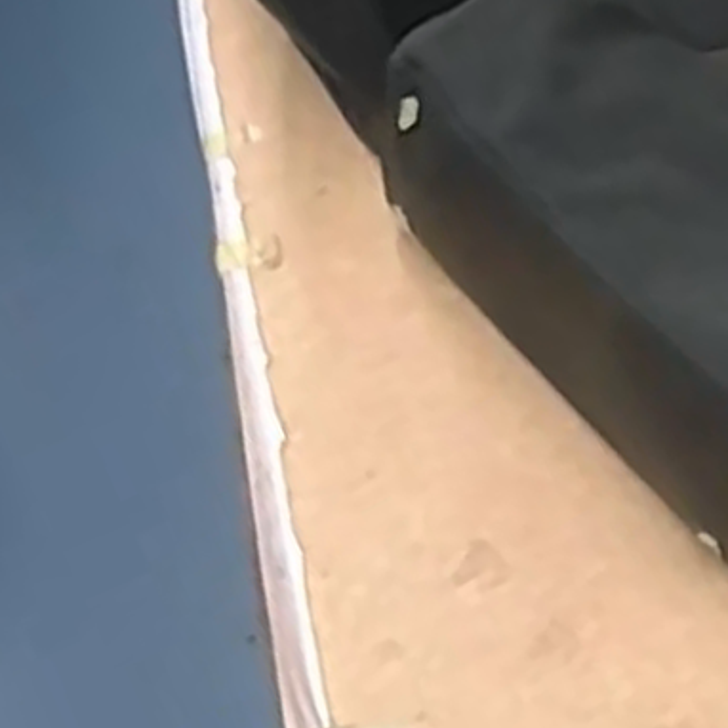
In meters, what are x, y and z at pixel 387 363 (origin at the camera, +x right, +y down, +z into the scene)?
(0.011, 0.000, 0.635)

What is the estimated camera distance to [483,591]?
1.912 ft

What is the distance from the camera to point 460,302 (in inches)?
25.54

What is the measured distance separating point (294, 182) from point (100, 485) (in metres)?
1.102

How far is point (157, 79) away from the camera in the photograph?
1.637m

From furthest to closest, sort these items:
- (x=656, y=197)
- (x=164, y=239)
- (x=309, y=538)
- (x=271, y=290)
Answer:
(x=164, y=239) > (x=271, y=290) > (x=309, y=538) > (x=656, y=197)

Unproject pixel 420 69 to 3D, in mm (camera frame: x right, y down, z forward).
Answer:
(23, -116, 562)

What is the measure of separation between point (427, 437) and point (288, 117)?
0.609 feet

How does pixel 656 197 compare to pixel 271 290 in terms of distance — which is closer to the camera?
pixel 656 197

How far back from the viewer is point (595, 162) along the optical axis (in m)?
0.540

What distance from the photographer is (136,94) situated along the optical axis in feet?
5.385

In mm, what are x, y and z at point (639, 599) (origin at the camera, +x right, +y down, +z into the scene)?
(114, 98, 574)

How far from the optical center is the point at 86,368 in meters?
1.717

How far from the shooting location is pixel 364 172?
68.4cm

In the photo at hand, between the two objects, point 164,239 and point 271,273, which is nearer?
point 271,273

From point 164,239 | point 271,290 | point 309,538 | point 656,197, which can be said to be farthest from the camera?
point 164,239

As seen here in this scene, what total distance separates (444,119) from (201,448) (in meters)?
1.201

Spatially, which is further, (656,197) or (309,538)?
(309,538)

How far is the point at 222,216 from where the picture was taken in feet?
2.216

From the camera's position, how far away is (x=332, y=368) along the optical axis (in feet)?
2.090

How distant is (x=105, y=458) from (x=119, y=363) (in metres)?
0.117

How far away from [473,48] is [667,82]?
0.296 feet

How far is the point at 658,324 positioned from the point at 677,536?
0.120 meters
